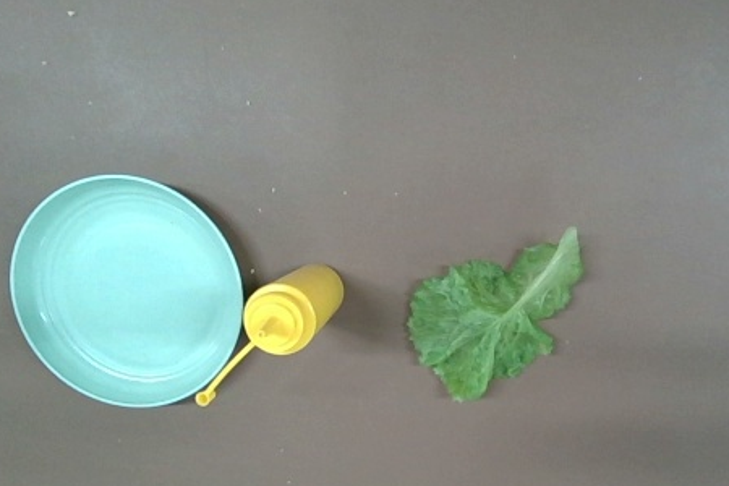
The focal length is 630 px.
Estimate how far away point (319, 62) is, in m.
0.506
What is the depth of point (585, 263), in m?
0.538
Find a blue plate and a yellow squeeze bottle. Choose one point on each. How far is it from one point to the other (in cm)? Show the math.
Blue plate: at (125, 274), depth ≈ 54.2 cm
Yellow squeeze bottle: at (287, 311), depth ≈ 39.7 cm
Gap across the image ≈ 17.9 cm
Depth gap = 54.2 − 39.7 = 14.5 cm
Straight-line distance = √(gap across the image² + depth gap²) = √(17.9² + 14.5²) = 23.0 cm
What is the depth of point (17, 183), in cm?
53.2
